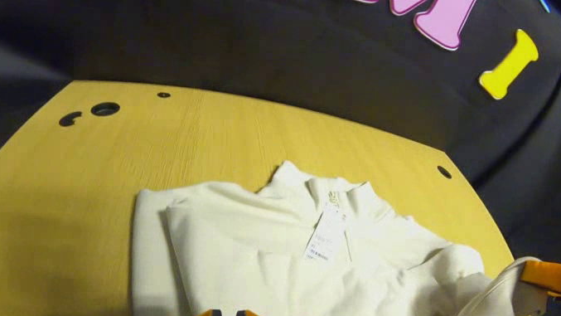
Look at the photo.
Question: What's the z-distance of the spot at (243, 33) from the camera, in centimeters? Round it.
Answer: 42 cm

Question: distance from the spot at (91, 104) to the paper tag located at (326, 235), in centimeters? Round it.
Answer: 49 cm

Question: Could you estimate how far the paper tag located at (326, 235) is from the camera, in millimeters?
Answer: 317 mm

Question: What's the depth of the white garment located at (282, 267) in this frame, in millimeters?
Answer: 253 mm

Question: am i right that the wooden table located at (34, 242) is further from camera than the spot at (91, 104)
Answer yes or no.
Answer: No

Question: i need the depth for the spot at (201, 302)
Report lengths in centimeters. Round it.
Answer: 17 cm

